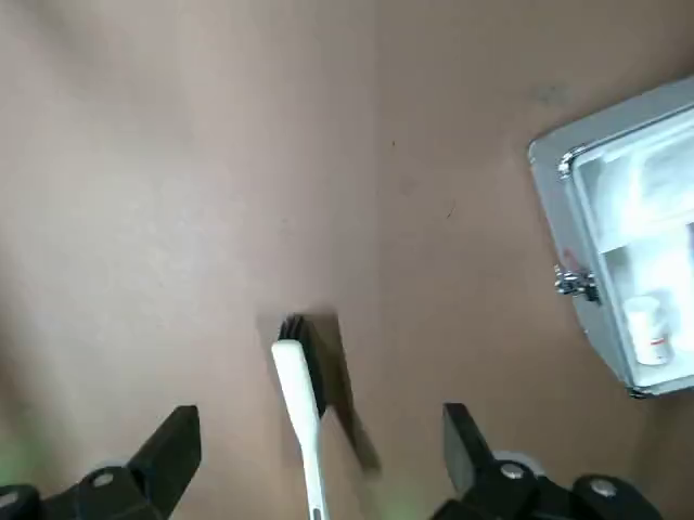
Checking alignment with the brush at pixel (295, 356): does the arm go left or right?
left
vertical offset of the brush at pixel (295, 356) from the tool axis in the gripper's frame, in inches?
down: 3.9
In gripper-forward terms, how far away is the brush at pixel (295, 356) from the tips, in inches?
13.3
